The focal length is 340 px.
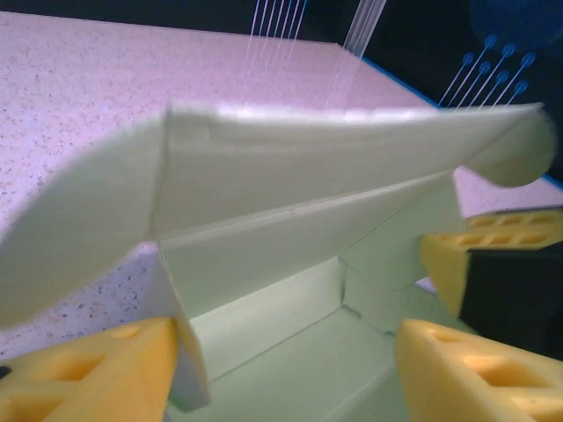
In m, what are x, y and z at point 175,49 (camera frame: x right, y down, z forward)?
(-0.156, -0.237, 0.500)

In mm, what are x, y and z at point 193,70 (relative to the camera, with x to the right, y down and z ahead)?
(-119, -191, 465)

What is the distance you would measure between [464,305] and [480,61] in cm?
63.9

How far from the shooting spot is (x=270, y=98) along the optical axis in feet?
1.537

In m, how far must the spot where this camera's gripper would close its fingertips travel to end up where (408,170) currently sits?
0.075

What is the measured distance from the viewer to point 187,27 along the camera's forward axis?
57.9cm

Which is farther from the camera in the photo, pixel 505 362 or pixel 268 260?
pixel 268 260

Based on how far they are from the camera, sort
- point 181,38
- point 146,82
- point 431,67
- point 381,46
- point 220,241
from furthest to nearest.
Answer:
point 381,46 > point 431,67 > point 181,38 > point 146,82 > point 220,241

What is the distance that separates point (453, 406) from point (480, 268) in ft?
0.297

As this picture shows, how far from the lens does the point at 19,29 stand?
1.345 ft

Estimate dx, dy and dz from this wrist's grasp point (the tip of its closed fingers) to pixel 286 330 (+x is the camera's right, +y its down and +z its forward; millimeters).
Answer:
(2, 39, 115)

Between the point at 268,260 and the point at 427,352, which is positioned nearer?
the point at 427,352

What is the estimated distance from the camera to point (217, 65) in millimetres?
501

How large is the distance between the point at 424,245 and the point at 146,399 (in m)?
0.143

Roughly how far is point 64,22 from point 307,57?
0.398 metres

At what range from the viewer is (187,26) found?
1.895 ft

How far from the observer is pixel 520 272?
129mm

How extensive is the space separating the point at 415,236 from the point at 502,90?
58.3 cm

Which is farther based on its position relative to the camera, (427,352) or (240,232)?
(240,232)

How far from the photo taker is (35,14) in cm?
45.3

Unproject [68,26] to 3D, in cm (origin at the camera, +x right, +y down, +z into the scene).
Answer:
(-28.7, -24.7, 45.6)

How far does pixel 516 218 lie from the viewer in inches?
6.22

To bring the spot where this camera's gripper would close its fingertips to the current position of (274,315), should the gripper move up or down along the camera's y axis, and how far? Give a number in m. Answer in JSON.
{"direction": "down", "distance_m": 0.030}

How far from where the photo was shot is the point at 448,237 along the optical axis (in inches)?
6.37

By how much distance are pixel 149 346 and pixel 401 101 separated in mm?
637

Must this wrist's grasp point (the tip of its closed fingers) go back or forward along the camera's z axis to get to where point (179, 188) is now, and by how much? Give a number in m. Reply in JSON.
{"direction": "back", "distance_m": 0.023}

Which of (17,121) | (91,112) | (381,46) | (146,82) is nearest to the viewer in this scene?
(17,121)
